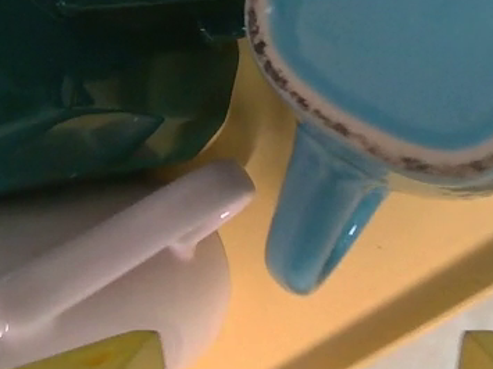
With pixel x increasing to the right, is the tray @ (427, 255)'s x-coordinate minus the image centre's x negative or positive?
positive
Is the tray @ (427, 255) closest to the left or right edge of the photo?
right
